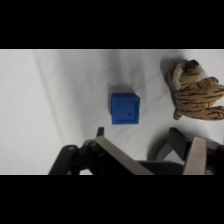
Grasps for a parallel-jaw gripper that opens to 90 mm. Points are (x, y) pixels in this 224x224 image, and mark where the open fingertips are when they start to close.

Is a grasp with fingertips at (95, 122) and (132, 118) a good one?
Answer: No

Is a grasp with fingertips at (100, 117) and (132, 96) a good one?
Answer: No

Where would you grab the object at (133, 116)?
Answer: [[106, 107], [141, 106]]

